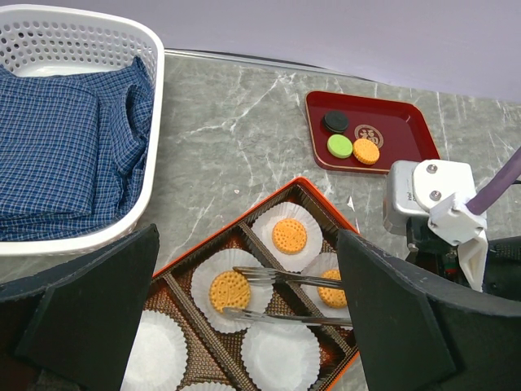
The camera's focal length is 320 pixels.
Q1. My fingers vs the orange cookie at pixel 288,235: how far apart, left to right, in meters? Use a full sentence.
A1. The TCP must translate sideways to align with the orange cookie at pixel 288,235, by 0.043 m to the right.

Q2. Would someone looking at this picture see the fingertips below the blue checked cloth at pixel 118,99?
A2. Yes.

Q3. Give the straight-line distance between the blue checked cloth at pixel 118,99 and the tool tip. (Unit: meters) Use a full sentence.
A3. The distance from the fingertips to the blue checked cloth at pixel 118,99 is 0.348 m.

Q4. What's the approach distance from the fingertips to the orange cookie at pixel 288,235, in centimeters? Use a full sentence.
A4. To be level with the orange cookie at pixel 288,235, the gripper must still advance 15.0 cm.

